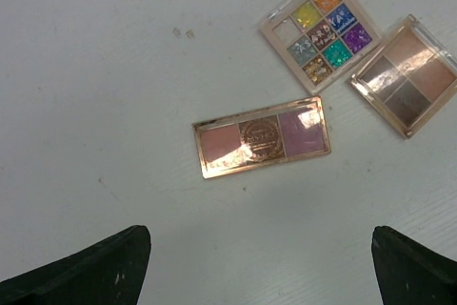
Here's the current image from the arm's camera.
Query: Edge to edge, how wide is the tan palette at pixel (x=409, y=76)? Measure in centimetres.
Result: 6.9
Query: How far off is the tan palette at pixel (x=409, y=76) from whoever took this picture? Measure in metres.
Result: 0.287
